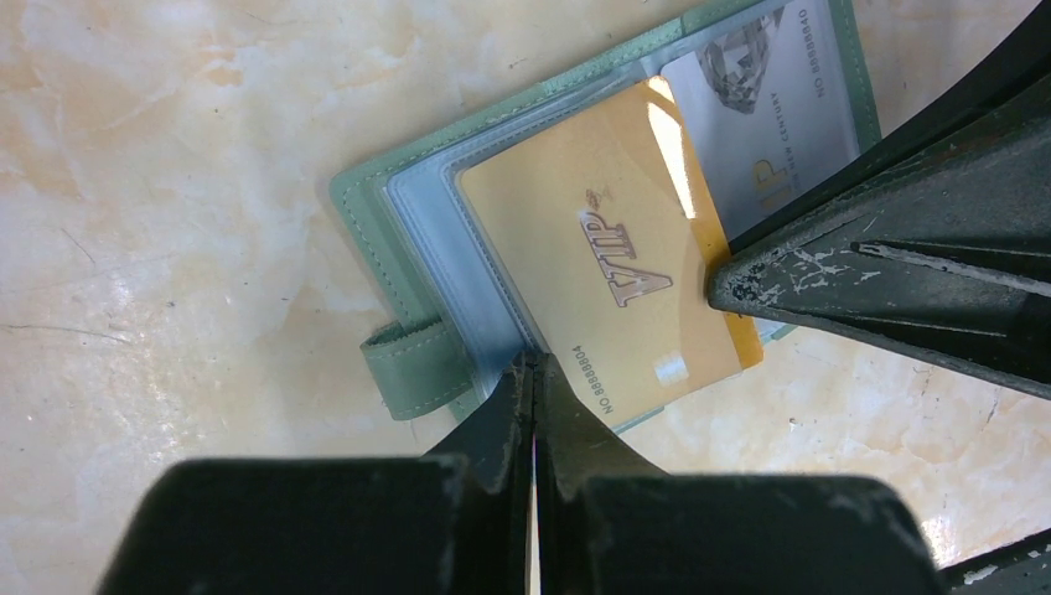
Q1. Width across the gold card seen at (589,198), please. In mm, please.
A1. 54 mm

Q2. Say the depth of the card holder seen at (431,372). In mm, please.
A2. 143 mm

Q3. What is the maximum extent of the gold card seen at (589,198), in mm?
A3. 81 mm

Q4. Tell me how far into the scene the white VIP card seen at (760,83) sits, measured from the camera. In mm, please.
A4. 151 mm

